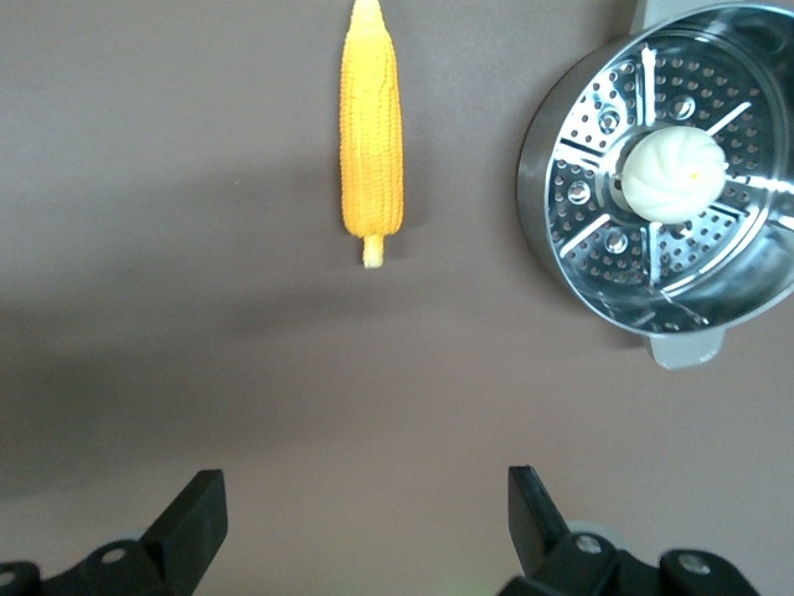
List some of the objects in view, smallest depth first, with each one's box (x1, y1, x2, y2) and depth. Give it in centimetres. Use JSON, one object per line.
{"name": "yellow corn cob", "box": [340, 0, 403, 268], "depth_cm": 36.3}
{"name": "metal steamer pot", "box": [517, 2, 794, 369], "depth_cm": 38.2}

